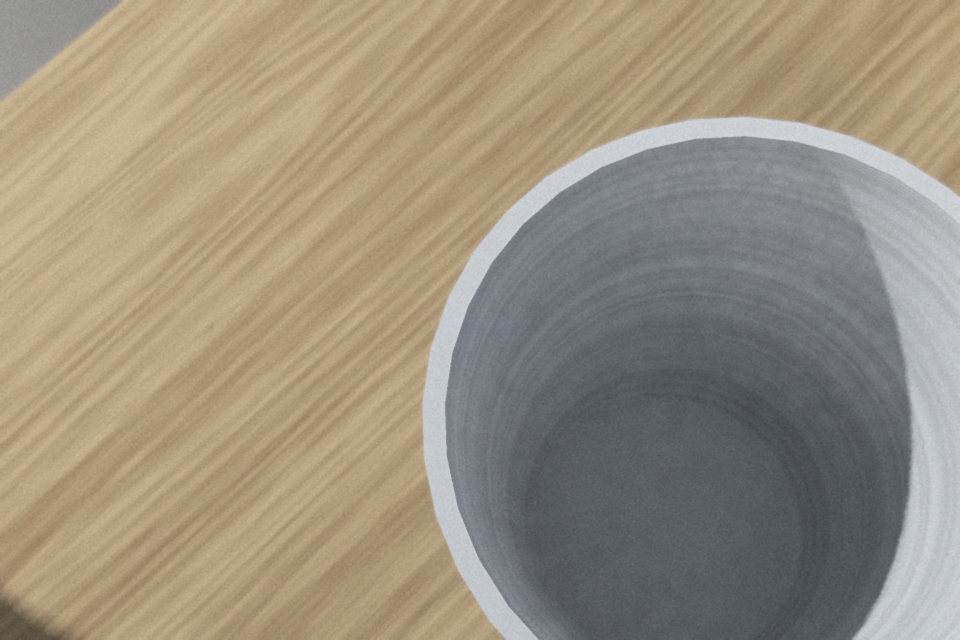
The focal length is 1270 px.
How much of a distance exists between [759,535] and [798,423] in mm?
28

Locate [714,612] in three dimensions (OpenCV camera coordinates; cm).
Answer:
(4.8, 5.9, 25.8)

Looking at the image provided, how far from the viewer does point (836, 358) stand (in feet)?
0.732

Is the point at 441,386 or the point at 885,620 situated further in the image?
the point at 885,620

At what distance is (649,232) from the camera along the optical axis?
0.666 ft

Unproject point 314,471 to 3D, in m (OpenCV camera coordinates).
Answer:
(-0.036, 0.033, 0.273)

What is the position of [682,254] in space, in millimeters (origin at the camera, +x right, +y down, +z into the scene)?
(34, -11, 212)

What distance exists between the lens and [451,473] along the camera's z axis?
168 millimetres

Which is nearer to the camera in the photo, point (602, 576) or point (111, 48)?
point (602, 576)

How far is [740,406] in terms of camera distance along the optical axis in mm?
263

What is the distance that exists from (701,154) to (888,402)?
2.41 inches

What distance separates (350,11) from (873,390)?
0.521 feet

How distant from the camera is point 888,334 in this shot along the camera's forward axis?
0.675ft

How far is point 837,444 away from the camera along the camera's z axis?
238 mm

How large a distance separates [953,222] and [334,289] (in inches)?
5.80

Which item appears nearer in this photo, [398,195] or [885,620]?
[885,620]

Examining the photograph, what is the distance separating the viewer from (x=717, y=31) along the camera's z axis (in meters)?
0.303

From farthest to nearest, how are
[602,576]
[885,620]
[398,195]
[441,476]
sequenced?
[398,195], [602,576], [885,620], [441,476]

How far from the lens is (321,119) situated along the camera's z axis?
299 millimetres

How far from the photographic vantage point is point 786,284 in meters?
0.215

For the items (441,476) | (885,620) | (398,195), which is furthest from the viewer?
(398,195)

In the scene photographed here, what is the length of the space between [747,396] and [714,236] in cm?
6.1
